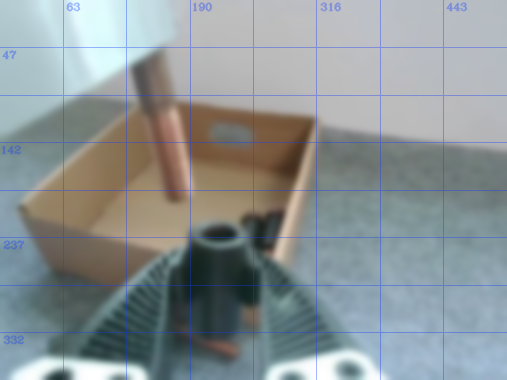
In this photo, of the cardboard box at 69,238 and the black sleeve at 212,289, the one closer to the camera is the black sleeve.
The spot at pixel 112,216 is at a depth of 340 mm.
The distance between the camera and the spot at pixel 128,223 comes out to 334 mm.
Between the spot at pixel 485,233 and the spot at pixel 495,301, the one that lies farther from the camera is the spot at pixel 485,233.
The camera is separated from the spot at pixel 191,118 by 388 mm.
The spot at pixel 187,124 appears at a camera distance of 394 mm.
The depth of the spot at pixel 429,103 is 385 mm.
